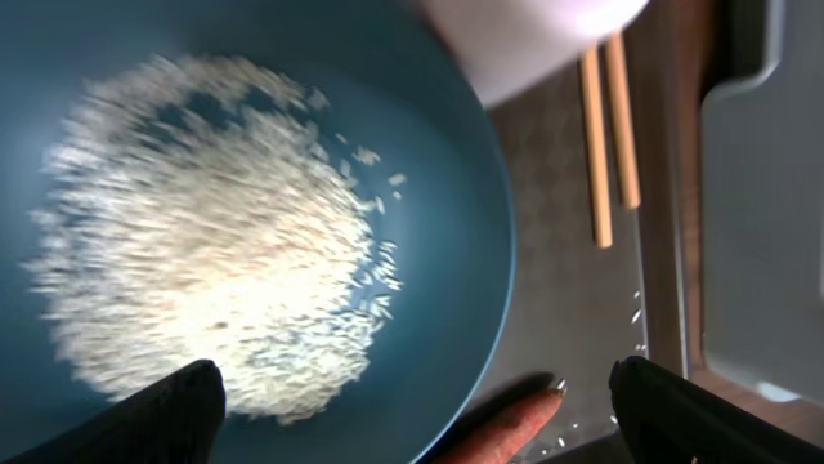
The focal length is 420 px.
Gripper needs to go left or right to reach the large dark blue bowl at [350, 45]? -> left
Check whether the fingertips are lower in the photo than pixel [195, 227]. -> yes
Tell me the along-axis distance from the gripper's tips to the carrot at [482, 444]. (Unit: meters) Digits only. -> 0.066
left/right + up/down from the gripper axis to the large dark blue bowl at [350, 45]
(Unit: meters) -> 0.022 left / 0.067 up
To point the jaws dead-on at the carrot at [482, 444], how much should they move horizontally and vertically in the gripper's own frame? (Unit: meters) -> 0.033 right / 0.109 down
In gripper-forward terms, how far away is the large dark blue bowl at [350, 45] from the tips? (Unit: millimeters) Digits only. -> 93
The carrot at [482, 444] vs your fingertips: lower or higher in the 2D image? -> lower
